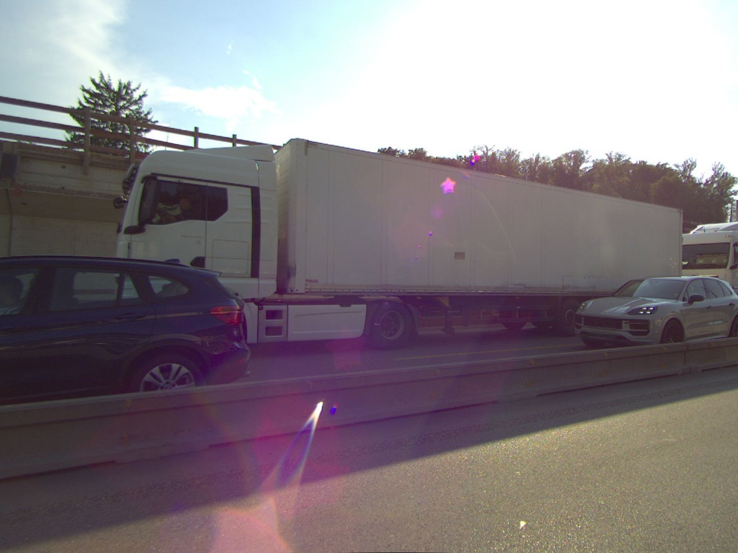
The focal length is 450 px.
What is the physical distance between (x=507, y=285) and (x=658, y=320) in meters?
3.42

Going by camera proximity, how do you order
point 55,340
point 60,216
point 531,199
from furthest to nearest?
point 60,216 > point 531,199 > point 55,340

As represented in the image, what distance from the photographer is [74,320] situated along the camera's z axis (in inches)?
171

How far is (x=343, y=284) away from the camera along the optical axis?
30.3ft

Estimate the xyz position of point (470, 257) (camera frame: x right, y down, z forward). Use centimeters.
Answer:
(242, -44, 1062)

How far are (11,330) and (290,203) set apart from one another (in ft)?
17.1

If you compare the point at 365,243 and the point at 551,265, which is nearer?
the point at 365,243

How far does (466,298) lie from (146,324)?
8113 millimetres

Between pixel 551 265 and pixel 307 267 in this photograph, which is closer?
pixel 307 267

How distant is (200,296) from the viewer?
499 cm

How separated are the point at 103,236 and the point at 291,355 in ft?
28.9

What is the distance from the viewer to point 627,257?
44.4 feet

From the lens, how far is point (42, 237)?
13.4 m

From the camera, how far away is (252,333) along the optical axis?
5.11 metres

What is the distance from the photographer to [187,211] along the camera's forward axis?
8114 millimetres

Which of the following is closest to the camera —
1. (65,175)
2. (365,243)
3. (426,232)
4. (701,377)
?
(701,377)

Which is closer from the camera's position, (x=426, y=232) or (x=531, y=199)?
(x=426, y=232)

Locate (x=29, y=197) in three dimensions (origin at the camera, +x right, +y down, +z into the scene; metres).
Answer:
(-8.96, -2.02, 12.68)

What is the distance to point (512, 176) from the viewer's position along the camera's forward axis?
37.0 ft

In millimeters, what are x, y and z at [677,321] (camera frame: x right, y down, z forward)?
(6508, 920, 9143)

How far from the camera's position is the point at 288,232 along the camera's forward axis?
28.6 feet

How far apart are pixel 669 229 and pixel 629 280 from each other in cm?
520

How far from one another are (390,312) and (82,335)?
6.32 m
